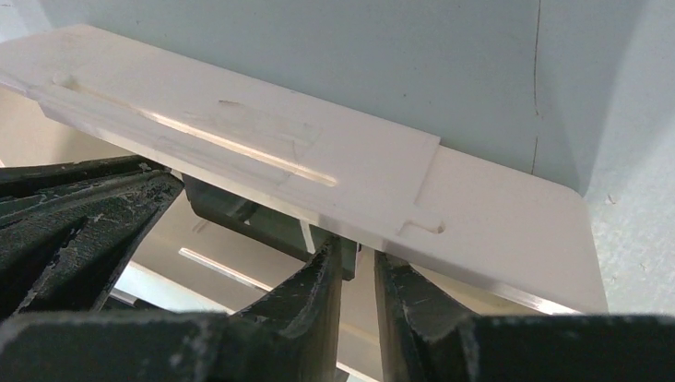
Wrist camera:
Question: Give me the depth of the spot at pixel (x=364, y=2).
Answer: 134 millimeters.

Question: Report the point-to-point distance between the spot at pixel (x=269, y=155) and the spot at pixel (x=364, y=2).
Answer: 61 millimeters.

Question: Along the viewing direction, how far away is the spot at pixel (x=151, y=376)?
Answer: 32 millimeters.

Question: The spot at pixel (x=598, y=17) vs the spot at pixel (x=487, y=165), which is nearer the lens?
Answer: The spot at pixel (x=598, y=17).

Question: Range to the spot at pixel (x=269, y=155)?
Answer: 131 millimeters.

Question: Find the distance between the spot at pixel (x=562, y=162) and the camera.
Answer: 136 millimeters.

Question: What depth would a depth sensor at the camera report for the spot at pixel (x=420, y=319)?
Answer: 72 millimeters.

